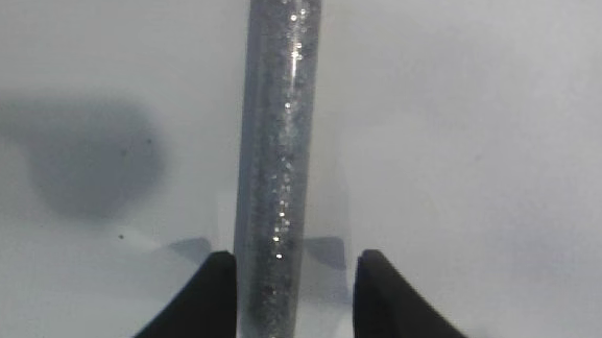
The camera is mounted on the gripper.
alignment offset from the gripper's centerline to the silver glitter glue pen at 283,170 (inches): left by 0.1, up by 0.9
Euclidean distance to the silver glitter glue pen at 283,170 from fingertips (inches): 1.1
